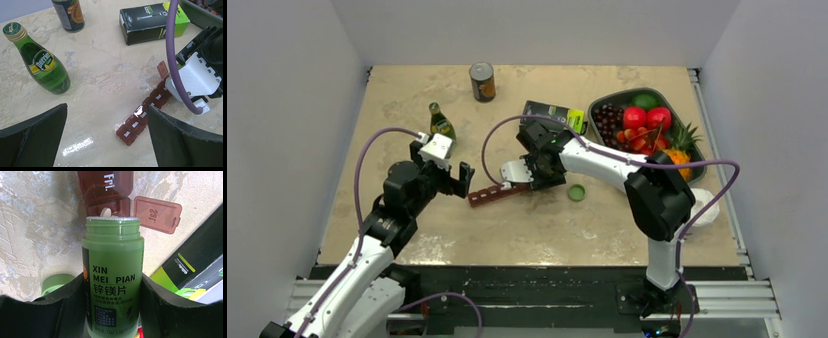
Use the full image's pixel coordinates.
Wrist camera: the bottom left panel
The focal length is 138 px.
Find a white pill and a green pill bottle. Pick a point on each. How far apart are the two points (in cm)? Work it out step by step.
White pill: at (106, 212), depth ≈ 10.7 cm
Green pill bottle: at (113, 275), depth ≈ 9.0 cm
Offset across the image ≈ 4.7 cm
Depth offset = 10.7 − 9.0 = 1.7 cm
Distance = √(offset across the image² + depth offset²) = √(4.7² + 1.7²) = 5.0 cm
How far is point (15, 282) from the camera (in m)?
0.169
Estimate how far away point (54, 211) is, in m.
0.123
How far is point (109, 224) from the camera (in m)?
0.083
